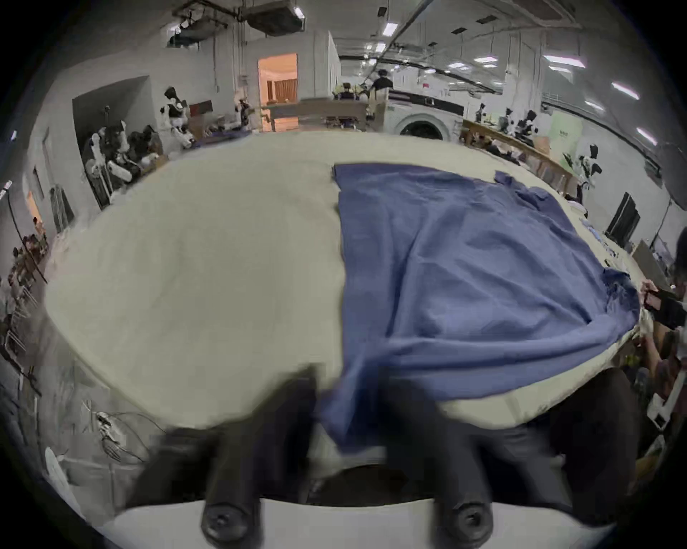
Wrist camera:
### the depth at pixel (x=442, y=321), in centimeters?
14 centimeters.

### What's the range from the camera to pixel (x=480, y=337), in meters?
0.13 meters.

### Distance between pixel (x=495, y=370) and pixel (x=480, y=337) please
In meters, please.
0.03 meters.

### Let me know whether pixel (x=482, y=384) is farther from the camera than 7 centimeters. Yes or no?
Yes.

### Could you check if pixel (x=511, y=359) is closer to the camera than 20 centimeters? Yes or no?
Yes.

